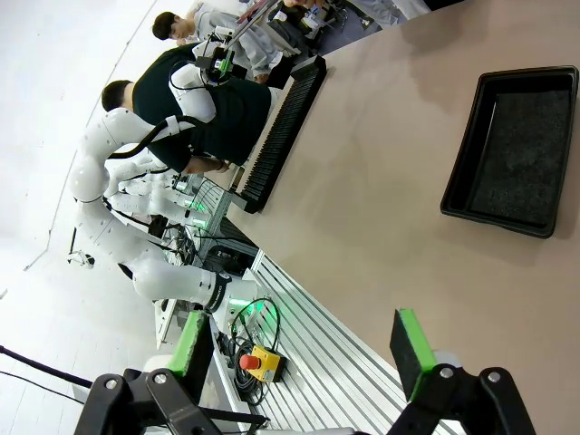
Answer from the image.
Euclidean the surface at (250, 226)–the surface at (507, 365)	75.3 cm
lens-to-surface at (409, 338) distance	10.7 cm
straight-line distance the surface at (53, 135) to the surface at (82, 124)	52.1 cm
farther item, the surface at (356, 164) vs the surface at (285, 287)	The surface at (285, 287)
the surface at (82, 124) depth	408.6 cm
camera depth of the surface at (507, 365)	22.7 cm
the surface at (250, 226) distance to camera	90.4 cm
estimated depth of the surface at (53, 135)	392.6 cm
